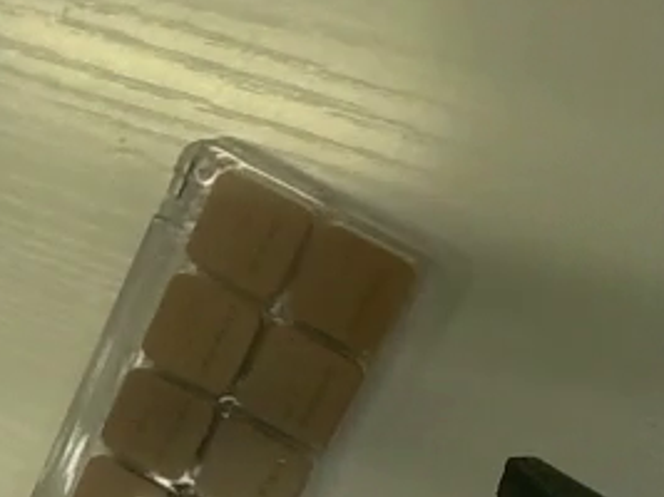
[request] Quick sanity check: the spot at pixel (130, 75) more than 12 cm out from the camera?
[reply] yes
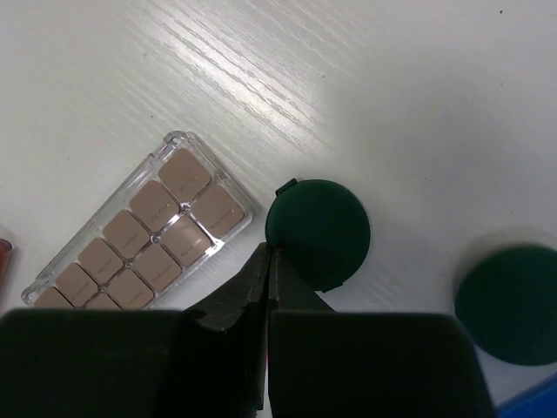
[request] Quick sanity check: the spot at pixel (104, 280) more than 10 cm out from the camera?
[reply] yes
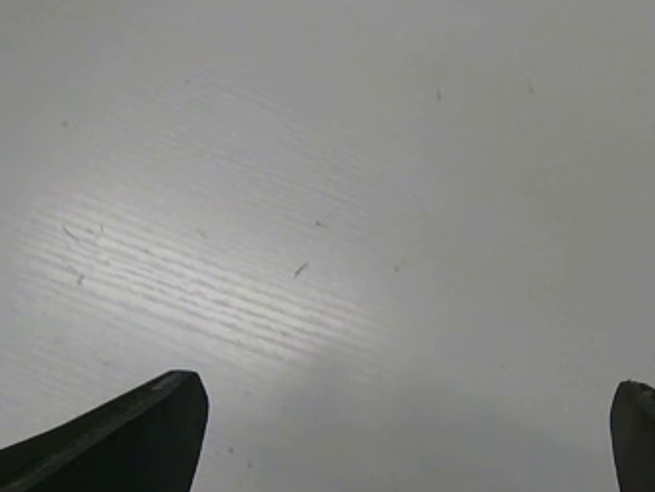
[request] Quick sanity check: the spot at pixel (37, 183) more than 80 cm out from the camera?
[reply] no
